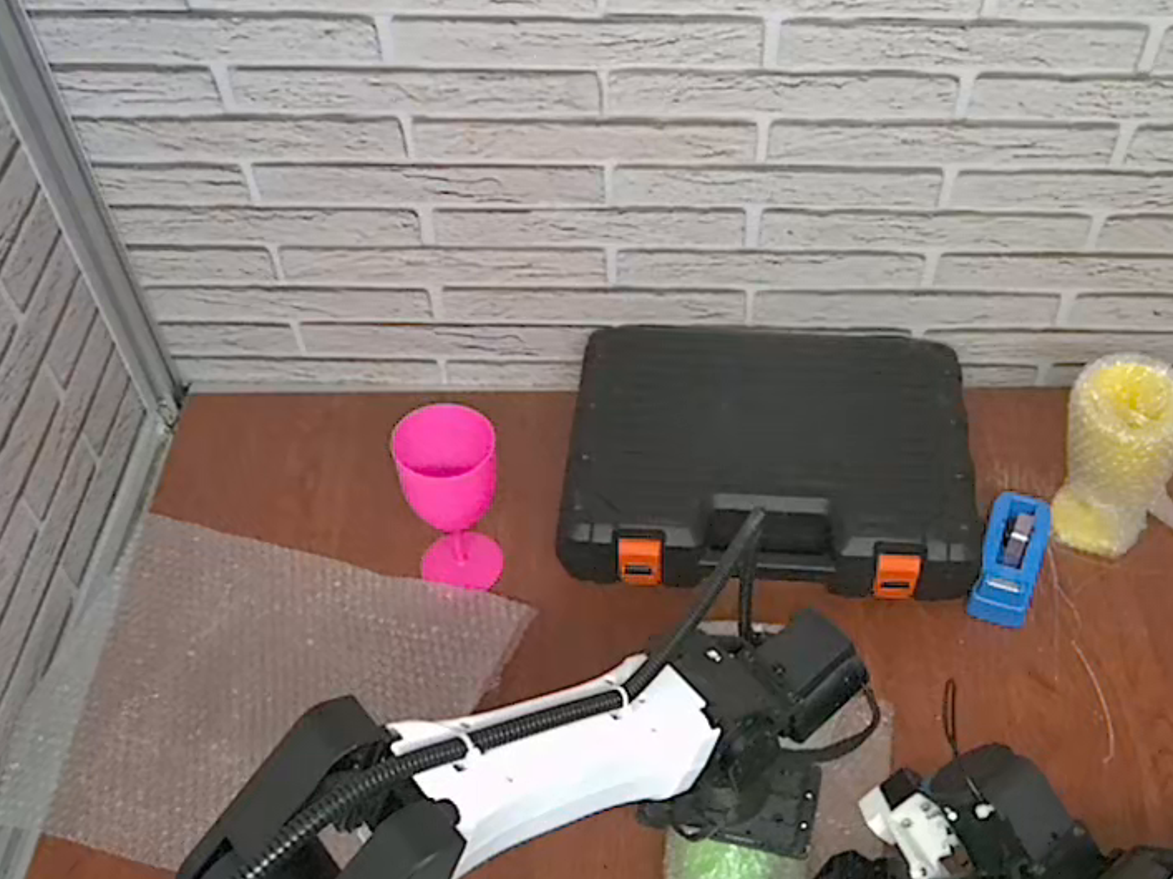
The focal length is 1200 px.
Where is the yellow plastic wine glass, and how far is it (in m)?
(1135, 417), 1.012 m
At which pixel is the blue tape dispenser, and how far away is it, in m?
(1019, 529), 1.054 m
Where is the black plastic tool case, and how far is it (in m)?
(850, 465), 1.073 m
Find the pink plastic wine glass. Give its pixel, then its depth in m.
(440, 448), 0.991 m
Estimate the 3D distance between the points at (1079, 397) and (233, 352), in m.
0.83
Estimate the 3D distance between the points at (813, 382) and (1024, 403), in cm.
22.3
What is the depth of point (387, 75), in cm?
100.0
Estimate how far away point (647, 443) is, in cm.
113.2
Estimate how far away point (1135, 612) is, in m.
1.07
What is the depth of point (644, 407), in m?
1.13
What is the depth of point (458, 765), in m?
0.52
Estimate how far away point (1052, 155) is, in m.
1.06
